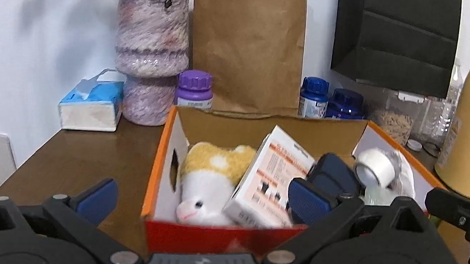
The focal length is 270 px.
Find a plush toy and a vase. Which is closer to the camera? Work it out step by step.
Plush toy: at (212, 172), depth ≈ 27.6 cm
Vase: at (152, 39), depth ≈ 41.0 cm
Compare the depths: 27.6 < 41.0
Answer: plush toy
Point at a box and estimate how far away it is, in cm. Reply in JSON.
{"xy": [93, 105], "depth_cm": 42.8}
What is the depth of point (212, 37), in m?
0.47
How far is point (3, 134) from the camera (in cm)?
67.4
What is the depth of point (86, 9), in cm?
52.4
